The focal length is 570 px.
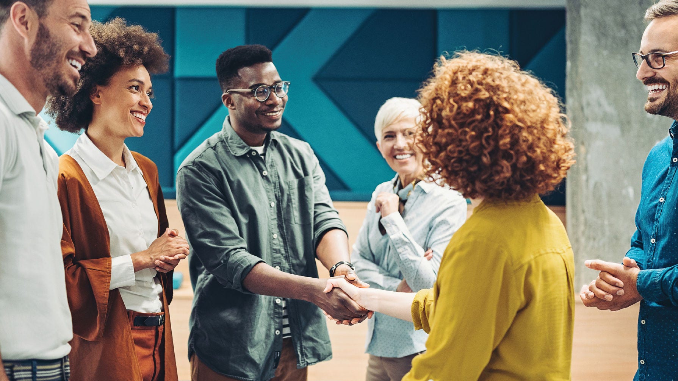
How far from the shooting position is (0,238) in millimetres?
1173

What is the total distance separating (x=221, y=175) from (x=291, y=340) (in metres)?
0.68

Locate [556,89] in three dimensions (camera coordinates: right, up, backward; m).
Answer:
(1.88, 0.87, -4.90)

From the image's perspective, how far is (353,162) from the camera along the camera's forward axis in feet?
15.8

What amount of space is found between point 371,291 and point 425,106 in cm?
66

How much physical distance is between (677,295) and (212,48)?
4070 mm

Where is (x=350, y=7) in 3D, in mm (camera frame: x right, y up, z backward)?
(99, 1553, -4776)

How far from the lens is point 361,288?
6.34ft

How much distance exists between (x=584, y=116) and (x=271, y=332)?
310 cm

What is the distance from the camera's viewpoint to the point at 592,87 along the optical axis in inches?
164

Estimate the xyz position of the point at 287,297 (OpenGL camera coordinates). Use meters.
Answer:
(-0.18, -0.37, -1.96)

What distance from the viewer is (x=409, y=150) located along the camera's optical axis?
2.41 metres

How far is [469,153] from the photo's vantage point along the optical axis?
1.20m

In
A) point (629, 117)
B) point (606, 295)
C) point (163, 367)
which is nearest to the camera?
point (606, 295)

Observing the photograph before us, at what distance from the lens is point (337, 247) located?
2189 mm

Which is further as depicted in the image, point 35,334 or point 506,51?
point 506,51

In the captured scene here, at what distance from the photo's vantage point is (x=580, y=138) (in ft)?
13.7

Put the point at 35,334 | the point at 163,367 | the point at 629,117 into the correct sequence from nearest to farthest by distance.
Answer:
the point at 35,334
the point at 163,367
the point at 629,117

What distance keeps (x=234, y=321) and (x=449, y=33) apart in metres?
3.54

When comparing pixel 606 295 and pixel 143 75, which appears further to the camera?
pixel 143 75

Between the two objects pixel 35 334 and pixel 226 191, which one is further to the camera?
pixel 226 191

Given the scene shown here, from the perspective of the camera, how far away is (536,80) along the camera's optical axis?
1.29 metres

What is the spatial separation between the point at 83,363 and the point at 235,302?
1.78 ft
